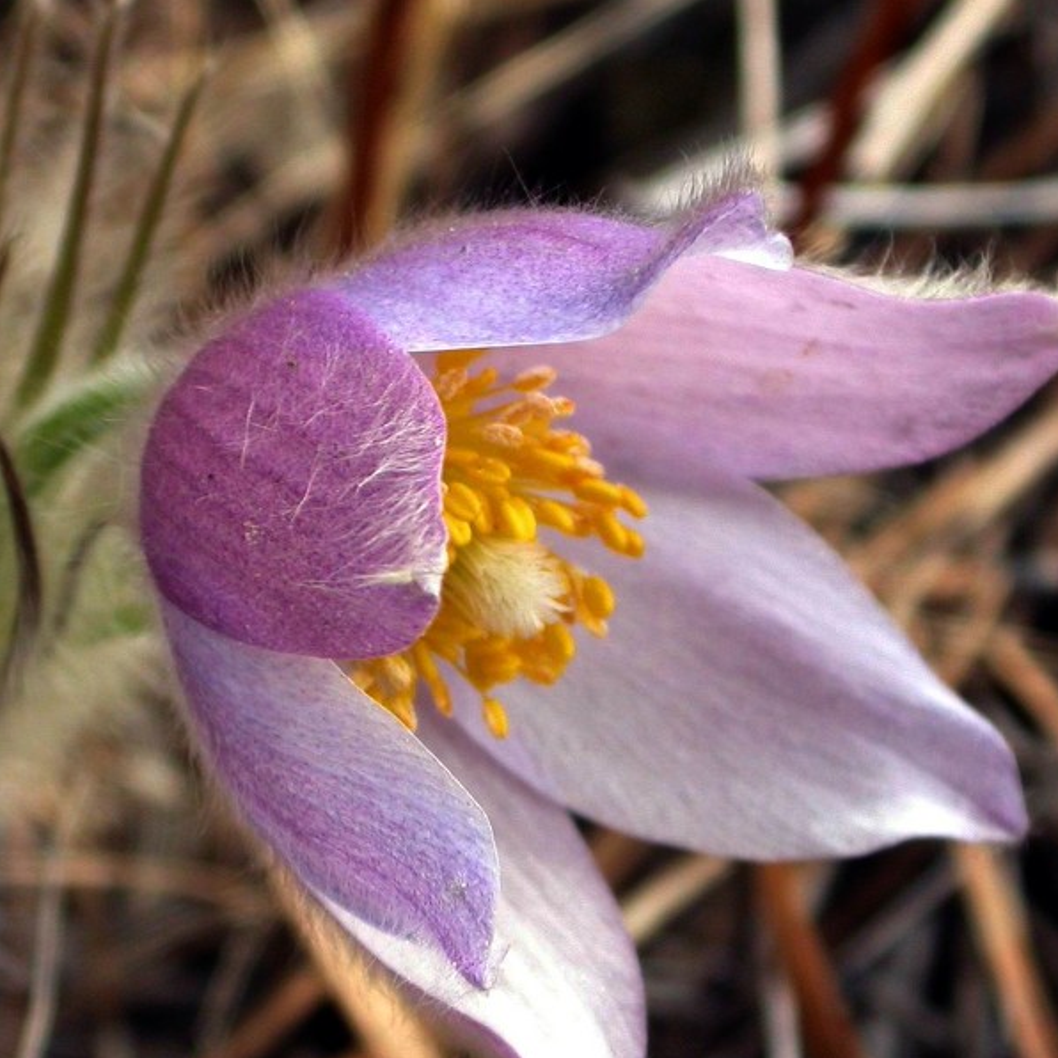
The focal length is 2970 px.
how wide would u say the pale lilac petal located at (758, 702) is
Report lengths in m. 0.017 metres
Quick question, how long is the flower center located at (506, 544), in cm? 1.7 centimetres
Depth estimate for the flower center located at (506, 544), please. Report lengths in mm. 138 millimetres
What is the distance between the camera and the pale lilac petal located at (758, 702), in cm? 14.7 centimetres
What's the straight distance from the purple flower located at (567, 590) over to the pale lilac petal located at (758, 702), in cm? 1.2 centimetres
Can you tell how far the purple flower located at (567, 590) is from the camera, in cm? 14.2 centimetres
